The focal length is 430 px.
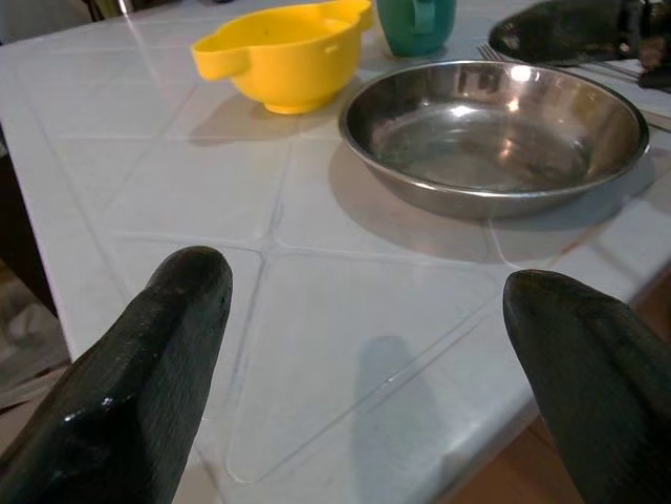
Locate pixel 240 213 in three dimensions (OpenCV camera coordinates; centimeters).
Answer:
(-5.3, -2.1, 23.2)

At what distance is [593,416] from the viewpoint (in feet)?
0.223

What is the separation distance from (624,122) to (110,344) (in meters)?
0.254

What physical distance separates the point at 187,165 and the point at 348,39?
0.136 m

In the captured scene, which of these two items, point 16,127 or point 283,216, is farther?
point 16,127

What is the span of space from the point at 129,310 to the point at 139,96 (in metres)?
0.383

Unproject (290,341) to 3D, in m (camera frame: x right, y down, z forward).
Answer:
(-0.018, 0.035, 0.166)

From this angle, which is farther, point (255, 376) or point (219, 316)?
point (255, 376)

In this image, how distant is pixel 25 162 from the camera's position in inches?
12.20

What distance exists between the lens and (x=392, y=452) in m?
0.131

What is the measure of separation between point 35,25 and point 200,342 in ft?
3.692

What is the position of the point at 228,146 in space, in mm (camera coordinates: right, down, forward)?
(-76, -72, 293)

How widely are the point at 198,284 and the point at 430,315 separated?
0.111 metres

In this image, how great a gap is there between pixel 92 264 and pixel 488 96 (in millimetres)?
254

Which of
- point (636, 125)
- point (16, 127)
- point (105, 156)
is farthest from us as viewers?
point (16, 127)

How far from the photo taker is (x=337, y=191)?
239 millimetres

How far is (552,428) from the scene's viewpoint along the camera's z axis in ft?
0.266

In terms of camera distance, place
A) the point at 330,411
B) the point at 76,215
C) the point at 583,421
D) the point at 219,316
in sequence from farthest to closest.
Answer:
the point at 76,215
the point at 330,411
the point at 219,316
the point at 583,421

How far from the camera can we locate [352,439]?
0.135m

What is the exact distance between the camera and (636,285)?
0.169 metres

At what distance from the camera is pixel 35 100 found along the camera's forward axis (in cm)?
41.2

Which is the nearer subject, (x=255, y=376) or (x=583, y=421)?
(x=583, y=421)

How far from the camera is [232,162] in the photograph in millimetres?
276
